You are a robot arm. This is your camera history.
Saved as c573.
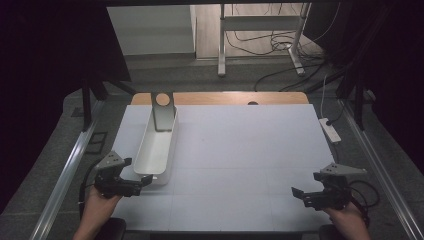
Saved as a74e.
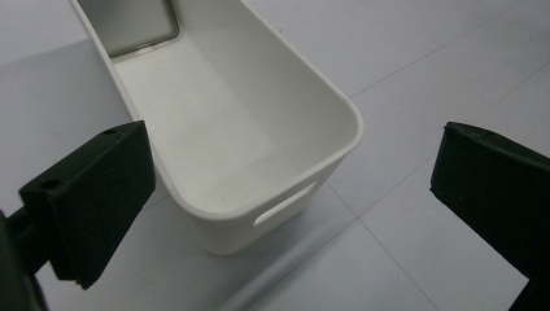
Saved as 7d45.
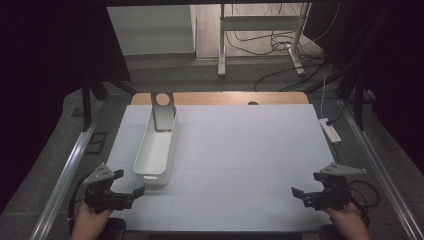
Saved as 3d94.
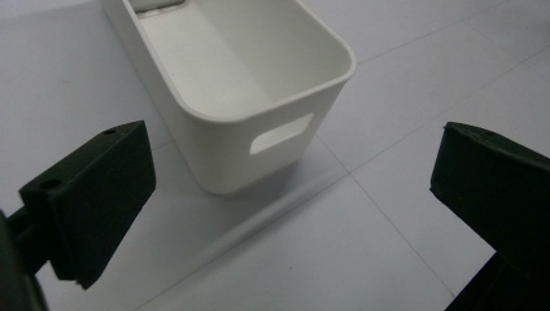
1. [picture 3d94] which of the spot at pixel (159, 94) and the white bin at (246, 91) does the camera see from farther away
The white bin at (246, 91)
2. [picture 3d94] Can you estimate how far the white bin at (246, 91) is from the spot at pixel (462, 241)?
About 208 millimetres
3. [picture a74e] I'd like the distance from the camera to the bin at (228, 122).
About 242 millimetres
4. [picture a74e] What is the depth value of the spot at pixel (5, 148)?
About 205 millimetres
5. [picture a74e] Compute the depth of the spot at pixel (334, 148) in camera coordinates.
About 165 millimetres
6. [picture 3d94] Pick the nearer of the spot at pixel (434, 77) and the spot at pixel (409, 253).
The spot at pixel (409, 253)
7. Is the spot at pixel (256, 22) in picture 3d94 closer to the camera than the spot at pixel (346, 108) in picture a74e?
Nope
